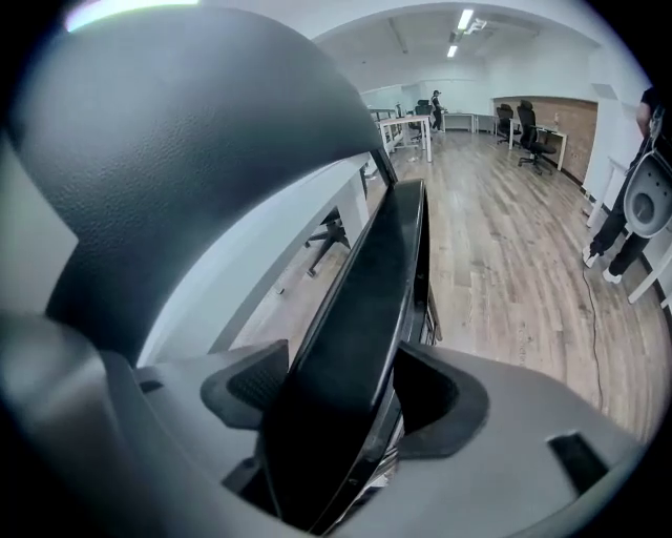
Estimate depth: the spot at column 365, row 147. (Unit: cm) Approximately 17.5 cm.
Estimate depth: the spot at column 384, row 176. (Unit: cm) Approximately 22.3 cm.
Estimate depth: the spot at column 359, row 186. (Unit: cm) Approximately 32.1 cm.
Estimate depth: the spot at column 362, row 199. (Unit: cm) Approximately 34.9 cm.
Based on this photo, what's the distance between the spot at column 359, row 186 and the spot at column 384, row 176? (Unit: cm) Approximately 10.7 cm.
